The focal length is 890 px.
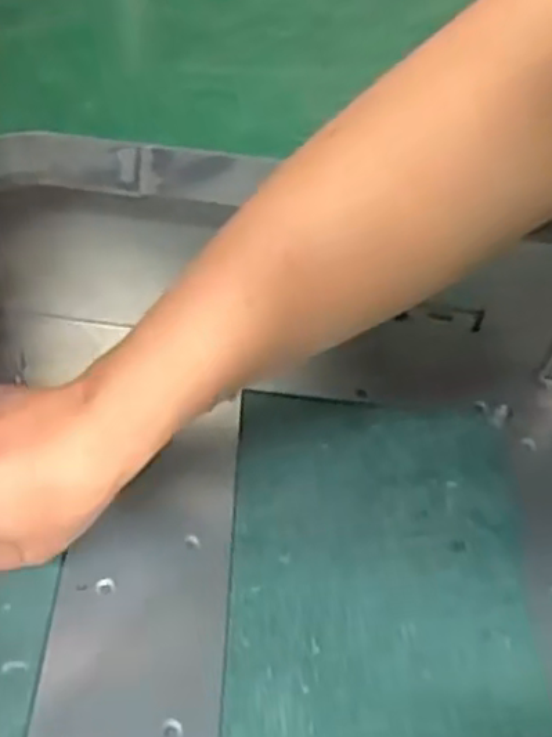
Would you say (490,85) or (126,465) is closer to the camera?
(490,85)

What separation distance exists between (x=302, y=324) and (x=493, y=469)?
0.195m

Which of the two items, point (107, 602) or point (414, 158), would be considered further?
point (107, 602)

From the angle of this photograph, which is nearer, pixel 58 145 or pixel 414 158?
pixel 414 158

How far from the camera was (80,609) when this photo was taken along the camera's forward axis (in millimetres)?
368

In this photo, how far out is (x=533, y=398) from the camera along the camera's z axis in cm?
50.1

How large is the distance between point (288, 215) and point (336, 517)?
175mm

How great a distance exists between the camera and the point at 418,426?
1.515 ft

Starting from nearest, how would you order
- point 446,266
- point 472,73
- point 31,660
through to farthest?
point 472,73, point 446,266, point 31,660

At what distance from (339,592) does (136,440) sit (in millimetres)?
132

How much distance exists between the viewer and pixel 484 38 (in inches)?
10.54

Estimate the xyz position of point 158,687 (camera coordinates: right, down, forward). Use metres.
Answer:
(-0.047, 0.125, 0.353)

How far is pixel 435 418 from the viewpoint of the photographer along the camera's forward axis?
1.540ft

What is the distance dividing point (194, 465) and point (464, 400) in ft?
0.527

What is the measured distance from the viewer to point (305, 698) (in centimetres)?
36.2

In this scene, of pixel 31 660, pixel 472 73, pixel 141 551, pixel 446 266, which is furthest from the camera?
pixel 141 551

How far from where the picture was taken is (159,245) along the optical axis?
444 mm

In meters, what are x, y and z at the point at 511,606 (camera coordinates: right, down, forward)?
(0.099, 0.102, 0.406)

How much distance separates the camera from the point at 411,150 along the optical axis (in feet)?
0.925

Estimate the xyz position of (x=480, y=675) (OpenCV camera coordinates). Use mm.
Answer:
(81, 124, 382)

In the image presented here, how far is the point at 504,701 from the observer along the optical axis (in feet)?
1.233

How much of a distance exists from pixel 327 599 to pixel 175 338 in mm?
150

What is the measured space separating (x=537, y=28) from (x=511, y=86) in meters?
0.017
